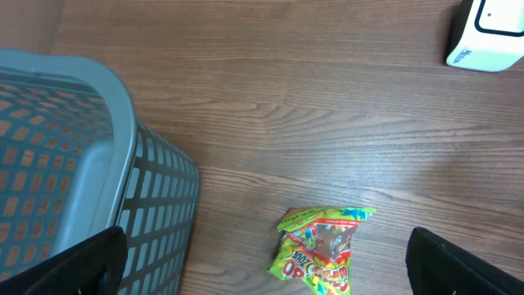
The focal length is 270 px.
For the fingers to line up with the dried mushroom bag seen at 313,256, the hand should shift 74 millimeters right.
To be level with the dried mushroom bag seen at 313,256, the gripper must still advance 206 millimeters.
To be aimed dead at the dried mushroom bag seen at 313,256, I should move in my camera view down.
